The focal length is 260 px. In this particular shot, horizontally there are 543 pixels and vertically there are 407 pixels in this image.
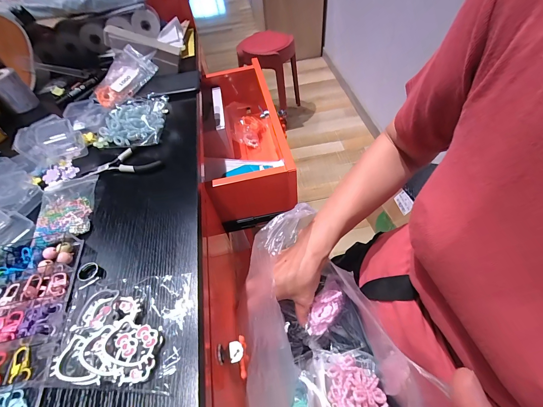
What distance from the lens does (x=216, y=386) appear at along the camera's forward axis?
30.1 centimetres

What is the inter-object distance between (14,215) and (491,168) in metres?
0.49

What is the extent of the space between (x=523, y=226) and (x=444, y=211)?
0.06 metres

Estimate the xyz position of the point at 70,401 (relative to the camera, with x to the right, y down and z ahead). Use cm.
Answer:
(-15.8, 15.6, 20.7)

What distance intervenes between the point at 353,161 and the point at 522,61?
47.82 inches

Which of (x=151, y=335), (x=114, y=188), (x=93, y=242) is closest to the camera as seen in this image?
(x=151, y=335)

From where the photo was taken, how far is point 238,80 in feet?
2.10

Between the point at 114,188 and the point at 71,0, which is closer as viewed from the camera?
the point at 114,188

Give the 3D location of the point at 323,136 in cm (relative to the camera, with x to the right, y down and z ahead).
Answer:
(29.5, -38.0, 148.6)

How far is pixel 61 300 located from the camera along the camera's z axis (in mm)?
258

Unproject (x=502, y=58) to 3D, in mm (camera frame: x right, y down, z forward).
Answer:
(166, -104, 188)

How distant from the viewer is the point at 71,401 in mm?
207

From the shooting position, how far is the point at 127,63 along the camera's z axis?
18.73 inches

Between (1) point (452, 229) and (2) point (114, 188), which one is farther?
(2) point (114, 188)

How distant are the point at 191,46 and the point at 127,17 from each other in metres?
0.13

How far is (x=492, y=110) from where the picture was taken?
198 mm

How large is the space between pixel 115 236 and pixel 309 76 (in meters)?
1.82

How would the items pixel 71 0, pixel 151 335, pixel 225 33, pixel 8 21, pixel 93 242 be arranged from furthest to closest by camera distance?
pixel 225 33 → pixel 71 0 → pixel 8 21 → pixel 93 242 → pixel 151 335

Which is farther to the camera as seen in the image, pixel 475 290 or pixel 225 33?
pixel 225 33

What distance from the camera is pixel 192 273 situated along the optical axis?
10.51 inches

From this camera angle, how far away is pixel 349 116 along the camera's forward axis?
1.56 meters

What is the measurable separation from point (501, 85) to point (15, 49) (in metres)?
0.73

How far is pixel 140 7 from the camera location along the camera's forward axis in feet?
1.81
